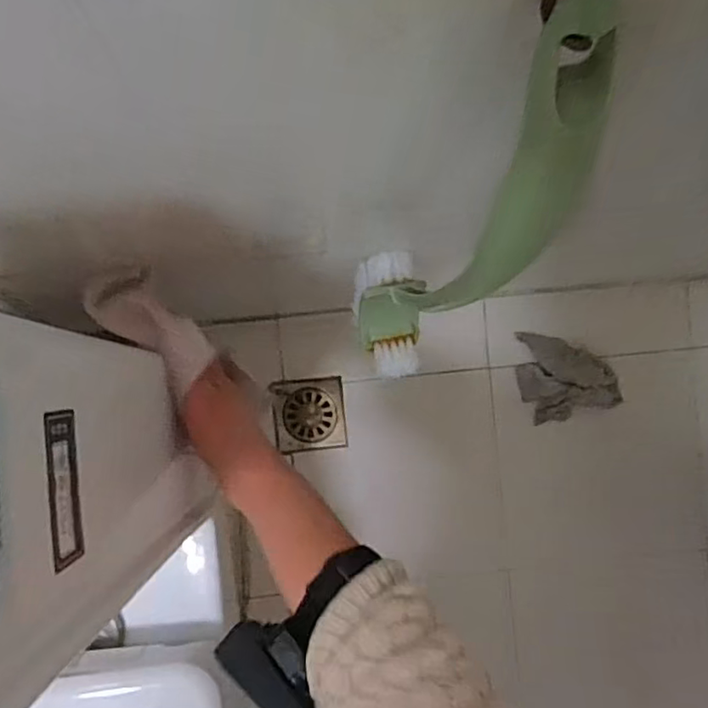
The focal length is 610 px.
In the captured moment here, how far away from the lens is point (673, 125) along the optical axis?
0.92m

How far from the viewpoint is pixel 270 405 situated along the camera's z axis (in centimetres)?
87.5

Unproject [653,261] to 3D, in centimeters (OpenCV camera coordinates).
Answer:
(45.3, -13.8, 96.2)

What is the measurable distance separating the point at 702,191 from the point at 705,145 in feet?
0.20

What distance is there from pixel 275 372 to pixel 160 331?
1.597 ft

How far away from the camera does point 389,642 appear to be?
1.035 ft

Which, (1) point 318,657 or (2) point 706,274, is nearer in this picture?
(1) point 318,657

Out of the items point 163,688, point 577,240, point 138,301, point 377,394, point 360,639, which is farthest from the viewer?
point 577,240

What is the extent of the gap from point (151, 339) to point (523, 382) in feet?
2.08

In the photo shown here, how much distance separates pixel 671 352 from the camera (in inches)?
37.69

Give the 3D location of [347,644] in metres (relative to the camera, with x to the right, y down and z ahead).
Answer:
(-0.004, 0.155, 0.319)

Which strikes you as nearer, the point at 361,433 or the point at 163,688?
the point at 163,688

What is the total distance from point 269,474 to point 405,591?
0.12 meters

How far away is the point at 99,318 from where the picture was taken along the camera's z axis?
407 millimetres

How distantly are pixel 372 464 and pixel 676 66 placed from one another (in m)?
0.70

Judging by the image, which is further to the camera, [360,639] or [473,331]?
[473,331]

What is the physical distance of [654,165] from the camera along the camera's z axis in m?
0.94

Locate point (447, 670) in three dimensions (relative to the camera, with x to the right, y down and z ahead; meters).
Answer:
(0.047, 0.160, 0.303)

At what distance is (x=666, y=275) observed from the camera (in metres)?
0.95

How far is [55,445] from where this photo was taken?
0.22 m

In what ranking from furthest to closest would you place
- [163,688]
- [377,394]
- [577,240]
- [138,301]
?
[577,240], [377,394], [163,688], [138,301]

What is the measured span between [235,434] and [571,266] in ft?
2.52

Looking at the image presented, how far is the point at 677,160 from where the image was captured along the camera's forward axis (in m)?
0.92
